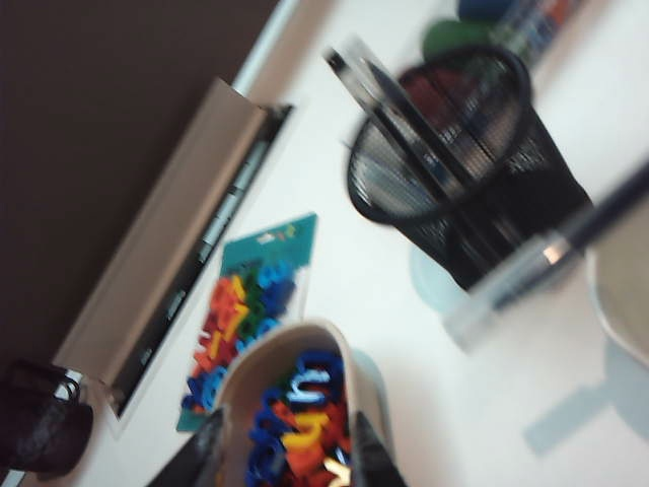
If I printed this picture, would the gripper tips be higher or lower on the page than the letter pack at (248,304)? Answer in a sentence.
In the picture, the gripper tips appear lower than the letter pack at (248,304).
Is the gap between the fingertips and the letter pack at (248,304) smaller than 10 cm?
nope
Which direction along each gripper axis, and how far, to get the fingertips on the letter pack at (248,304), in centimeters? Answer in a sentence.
It's 6.3 cm to the left, 15.0 cm down and 24.5 cm forward.
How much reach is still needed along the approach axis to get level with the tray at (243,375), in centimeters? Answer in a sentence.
Moving straight along its axis, the tool tip reaches the level of the tray at (243,375) after 15.4 cm.
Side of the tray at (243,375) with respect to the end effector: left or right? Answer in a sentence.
To reach the tray at (243,375), the hand has to go left.
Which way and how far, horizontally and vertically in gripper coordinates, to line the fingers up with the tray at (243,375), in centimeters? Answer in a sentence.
Move the gripper 5.0 cm to the left and 13.9 cm down.
